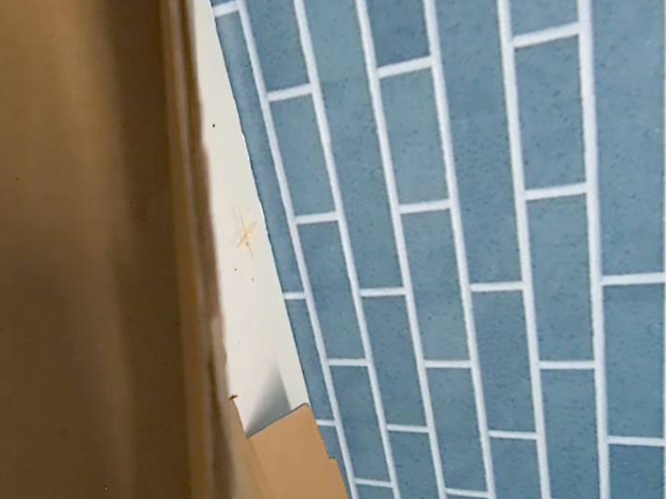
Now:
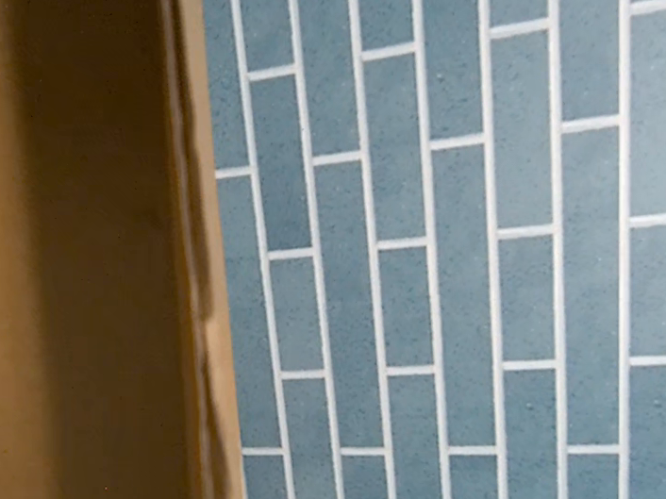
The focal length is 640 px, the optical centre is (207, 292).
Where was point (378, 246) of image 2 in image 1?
[515, 44]
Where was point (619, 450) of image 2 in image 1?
out of view
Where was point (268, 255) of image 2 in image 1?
[378, 72]
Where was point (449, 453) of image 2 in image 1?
[603, 283]
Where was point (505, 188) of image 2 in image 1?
out of view
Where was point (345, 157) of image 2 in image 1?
out of view
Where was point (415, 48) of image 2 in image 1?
out of view
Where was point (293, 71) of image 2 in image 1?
out of view
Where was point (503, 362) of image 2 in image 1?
out of view
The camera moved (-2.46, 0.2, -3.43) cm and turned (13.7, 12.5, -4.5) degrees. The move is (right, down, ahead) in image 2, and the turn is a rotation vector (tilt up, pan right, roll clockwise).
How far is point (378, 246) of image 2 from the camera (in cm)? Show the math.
Match in image 1: (515, 44)
Lens distortion: small, but non-square pixels can throw off triangulation
Depth by eye ≈ 47.4 cm
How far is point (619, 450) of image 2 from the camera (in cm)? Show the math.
Match in image 1: out of view, so can't triangulate
Depth by eye ≈ 46.3 cm
